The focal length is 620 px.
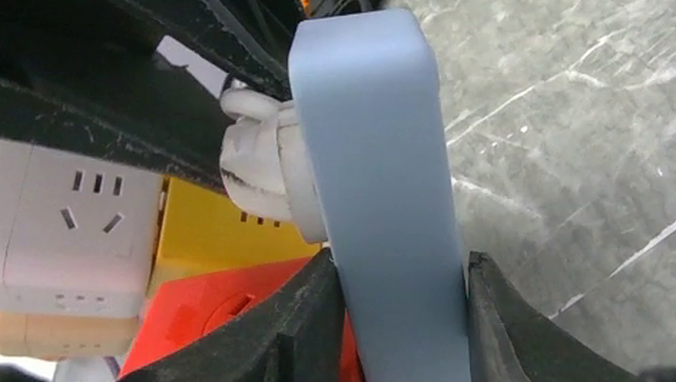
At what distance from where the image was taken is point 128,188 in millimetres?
229

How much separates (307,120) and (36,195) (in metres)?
0.14

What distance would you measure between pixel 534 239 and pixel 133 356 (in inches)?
7.10

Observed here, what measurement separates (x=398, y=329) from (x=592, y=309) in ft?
0.44

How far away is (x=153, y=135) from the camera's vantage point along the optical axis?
16.2 cm

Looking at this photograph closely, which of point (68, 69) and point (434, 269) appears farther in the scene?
point (68, 69)

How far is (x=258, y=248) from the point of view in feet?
0.80

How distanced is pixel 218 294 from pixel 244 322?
81 mm

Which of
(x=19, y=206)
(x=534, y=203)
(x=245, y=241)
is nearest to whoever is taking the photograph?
(x=19, y=206)

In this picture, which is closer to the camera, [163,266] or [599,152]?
[163,266]

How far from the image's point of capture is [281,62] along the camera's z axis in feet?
0.54

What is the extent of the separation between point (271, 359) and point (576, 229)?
0.677 ft

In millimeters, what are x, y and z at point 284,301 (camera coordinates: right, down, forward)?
(-9, 19, 110)

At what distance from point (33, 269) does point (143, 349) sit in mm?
65

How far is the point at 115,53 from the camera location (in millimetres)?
180

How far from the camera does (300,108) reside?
0.12 metres

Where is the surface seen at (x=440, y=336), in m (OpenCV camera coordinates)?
(0.023, 0.033, 0.137)

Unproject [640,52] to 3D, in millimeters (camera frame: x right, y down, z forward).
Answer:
(136, -63, 262)

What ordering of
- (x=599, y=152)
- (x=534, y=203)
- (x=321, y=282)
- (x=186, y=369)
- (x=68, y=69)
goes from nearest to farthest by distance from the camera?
(x=186, y=369)
(x=321, y=282)
(x=68, y=69)
(x=599, y=152)
(x=534, y=203)

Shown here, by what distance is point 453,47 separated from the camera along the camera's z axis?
0.40 m

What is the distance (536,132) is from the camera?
0.30 meters

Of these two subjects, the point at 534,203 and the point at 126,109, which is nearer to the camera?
the point at 126,109

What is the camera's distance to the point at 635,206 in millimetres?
236
